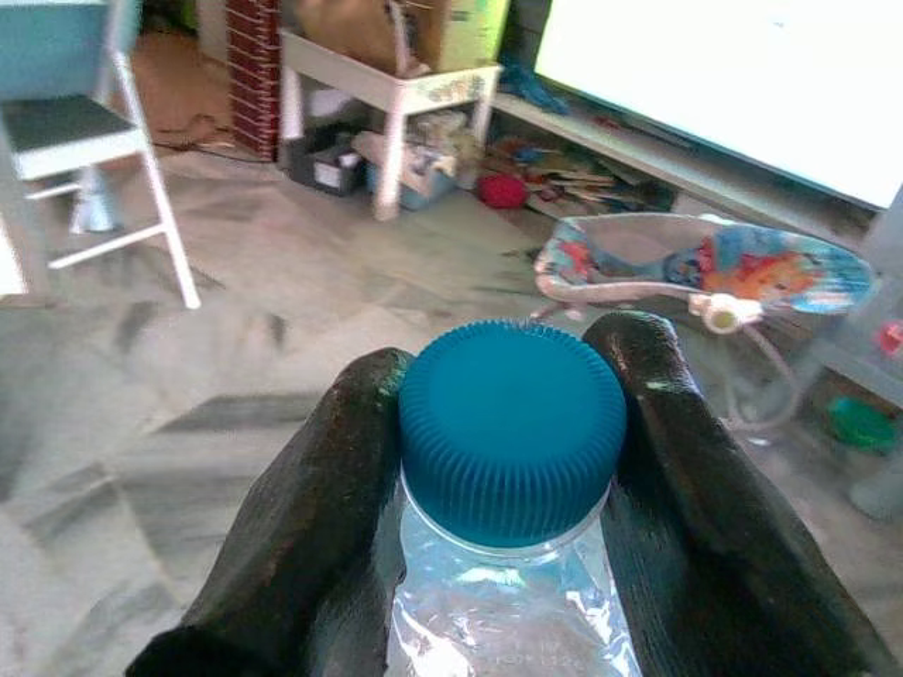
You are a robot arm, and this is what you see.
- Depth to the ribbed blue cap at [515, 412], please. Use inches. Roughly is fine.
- The camera is 3 in from the ribbed blue cap at [515, 412].
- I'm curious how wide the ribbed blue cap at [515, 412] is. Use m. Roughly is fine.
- I'd estimate 0.03 m.
